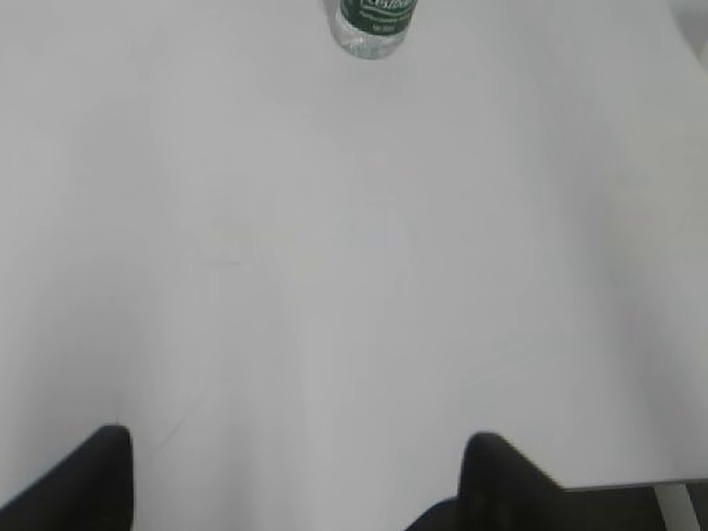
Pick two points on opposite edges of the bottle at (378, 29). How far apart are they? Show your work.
Real span ~ 5.8 cm
Edges: (334, 29), (407, 29)
Apparent span = 407 - 334 = 73 px
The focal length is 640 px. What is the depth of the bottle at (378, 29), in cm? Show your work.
Distance = focal length * real span / apparent span = 640 * 5.8 / 73 = 50.8 cm
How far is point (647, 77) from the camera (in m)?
0.540
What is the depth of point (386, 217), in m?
0.446
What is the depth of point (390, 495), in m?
0.355
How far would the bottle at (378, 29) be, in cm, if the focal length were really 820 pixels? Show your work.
Distance = focal length * real span / apparent span = 820 * 5.8 / 73 = 65.2 cm
